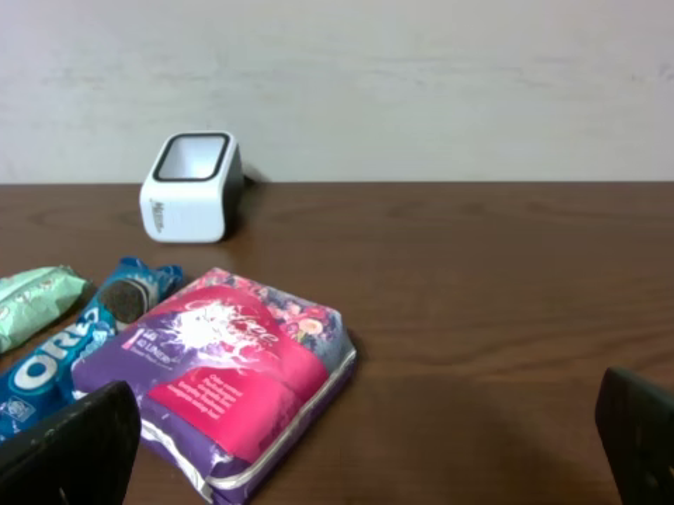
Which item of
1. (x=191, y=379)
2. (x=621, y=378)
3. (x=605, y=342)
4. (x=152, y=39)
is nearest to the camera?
(x=621, y=378)

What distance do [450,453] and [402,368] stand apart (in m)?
0.07

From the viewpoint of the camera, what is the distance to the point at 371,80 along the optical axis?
539mm

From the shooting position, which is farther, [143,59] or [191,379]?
[143,59]

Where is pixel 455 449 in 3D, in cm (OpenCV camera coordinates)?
(7.0, 11.6, 26.4)

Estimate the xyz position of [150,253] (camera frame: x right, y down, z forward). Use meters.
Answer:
(-0.192, 0.001, 0.480)

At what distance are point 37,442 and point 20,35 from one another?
0.66 metres

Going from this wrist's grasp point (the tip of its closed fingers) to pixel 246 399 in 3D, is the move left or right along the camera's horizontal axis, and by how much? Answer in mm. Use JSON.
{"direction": "left", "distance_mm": 51}

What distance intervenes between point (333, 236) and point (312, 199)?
0.10 m

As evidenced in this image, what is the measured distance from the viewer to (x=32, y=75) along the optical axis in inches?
22.93

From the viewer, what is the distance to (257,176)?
621 millimetres

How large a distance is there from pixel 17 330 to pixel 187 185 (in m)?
0.19

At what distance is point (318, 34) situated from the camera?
0.52 metres

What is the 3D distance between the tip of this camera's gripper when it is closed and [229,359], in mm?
178

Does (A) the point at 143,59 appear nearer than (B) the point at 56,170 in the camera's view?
Yes

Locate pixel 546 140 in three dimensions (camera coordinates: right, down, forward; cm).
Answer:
(26.2, -13.9, 55.4)

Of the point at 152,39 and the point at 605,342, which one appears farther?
the point at 152,39

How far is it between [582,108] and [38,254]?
0.63 metres

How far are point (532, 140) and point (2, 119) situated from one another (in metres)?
0.69

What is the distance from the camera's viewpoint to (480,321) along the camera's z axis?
35.8cm

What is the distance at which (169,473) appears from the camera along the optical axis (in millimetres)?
266

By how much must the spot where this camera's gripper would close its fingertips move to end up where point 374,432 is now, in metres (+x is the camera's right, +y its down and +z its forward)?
(0.019, 0.076, 0.183)

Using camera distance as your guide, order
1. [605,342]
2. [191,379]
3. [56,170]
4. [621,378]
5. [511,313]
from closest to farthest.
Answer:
[621,378], [191,379], [605,342], [511,313], [56,170]

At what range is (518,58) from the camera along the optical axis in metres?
0.51

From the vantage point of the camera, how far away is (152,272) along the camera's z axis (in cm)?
39.8

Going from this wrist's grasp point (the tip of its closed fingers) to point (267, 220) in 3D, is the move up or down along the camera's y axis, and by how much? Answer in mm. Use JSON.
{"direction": "up", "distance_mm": 71}

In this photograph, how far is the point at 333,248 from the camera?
465mm
